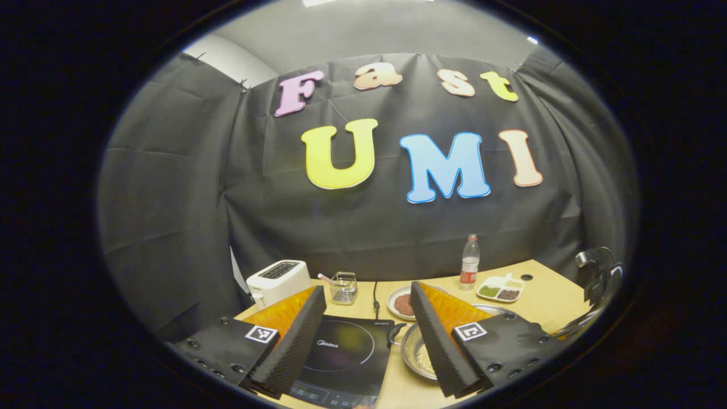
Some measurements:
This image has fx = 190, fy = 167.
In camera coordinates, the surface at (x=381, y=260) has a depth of 728 millimeters.
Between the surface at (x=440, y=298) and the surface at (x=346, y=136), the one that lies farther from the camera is the surface at (x=346, y=136).
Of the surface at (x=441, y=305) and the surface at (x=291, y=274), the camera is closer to the surface at (x=441, y=305).
